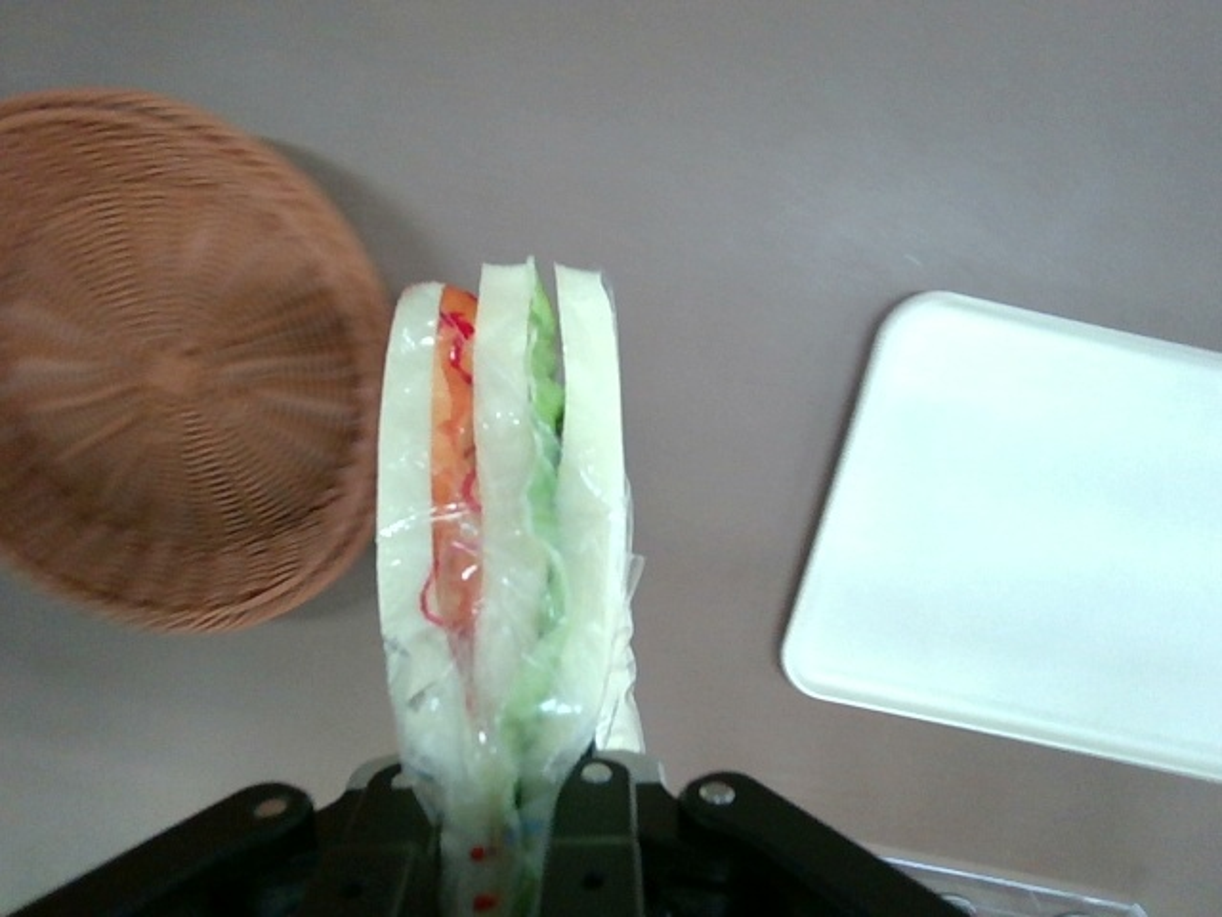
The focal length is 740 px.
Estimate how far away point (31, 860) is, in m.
0.55
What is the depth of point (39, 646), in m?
0.51
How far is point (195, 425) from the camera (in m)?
0.45
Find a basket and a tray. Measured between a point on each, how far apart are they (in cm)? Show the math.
Basket: at (163, 363), depth: about 44.2 cm
Tray: at (1032, 535), depth: about 45.8 cm
Gap in the image plane: about 54.0 cm
Depth gap = 45.8 - 44.2 = 1.6 cm
Distance = sqrt(gap in the image plane^2 + depth gap^2) = sqrt(54.0^2 + 1.6^2) = 54.0 cm
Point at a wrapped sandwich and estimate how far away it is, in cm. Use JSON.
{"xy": [501, 554], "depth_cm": 11.9}
